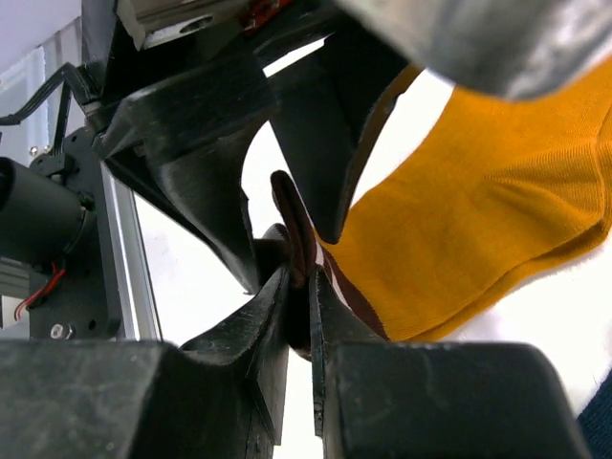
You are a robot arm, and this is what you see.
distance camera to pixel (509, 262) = 17.2cm
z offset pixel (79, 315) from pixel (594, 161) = 8.2cm
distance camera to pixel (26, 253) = 25.6cm
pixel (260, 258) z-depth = 15.6cm
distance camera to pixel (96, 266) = 26.5cm
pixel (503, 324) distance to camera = 17.0cm
